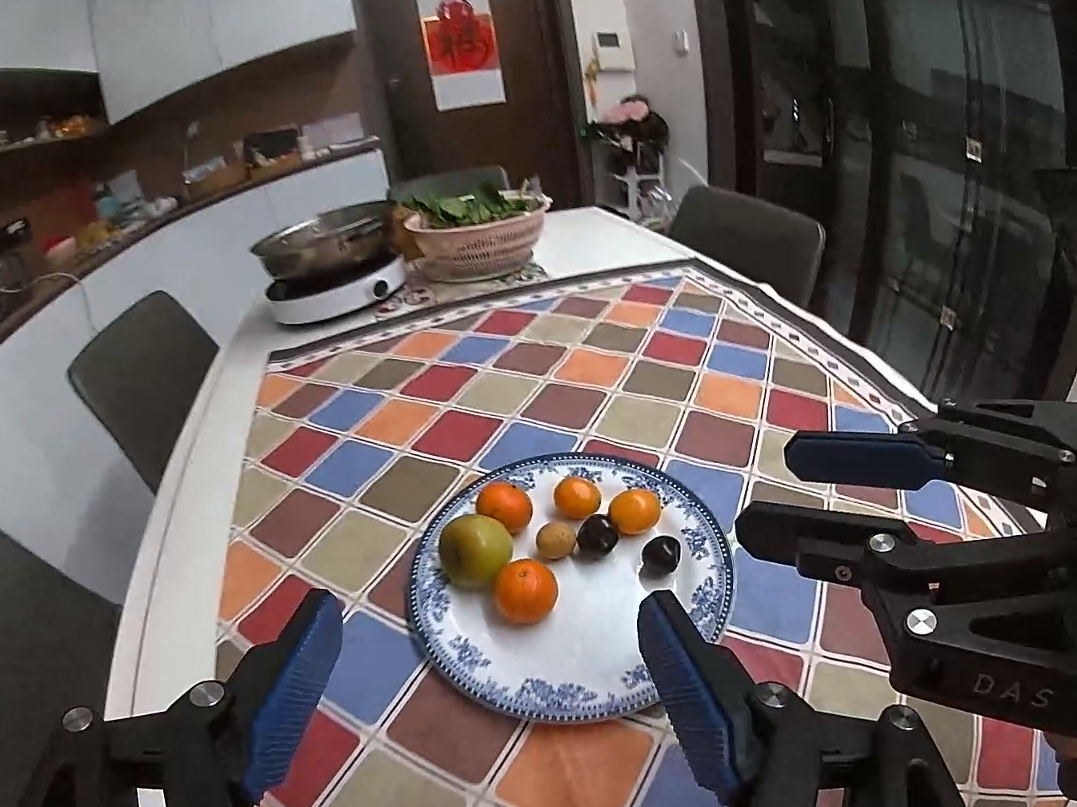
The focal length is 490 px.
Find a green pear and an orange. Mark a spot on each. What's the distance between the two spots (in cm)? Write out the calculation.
Green pear: pixel (475, 545), depth ~ 30.4 cm
Orange: pixel (524, 584), depth ~ 28.7 cm
Gap across the image ~ 3.6 cm
Depth gap = 30.4 - 28.7 = 1.7 cm
Distance = sqrt(gap across the image**2 + depth gap**2) = sqrt(3.6**2 + 1.7**2) = 4.0 cm
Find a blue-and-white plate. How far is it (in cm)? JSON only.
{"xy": [573, 667], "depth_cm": 26.9}
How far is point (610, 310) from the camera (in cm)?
62.1
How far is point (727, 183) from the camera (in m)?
1.554
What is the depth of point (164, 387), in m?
0.723
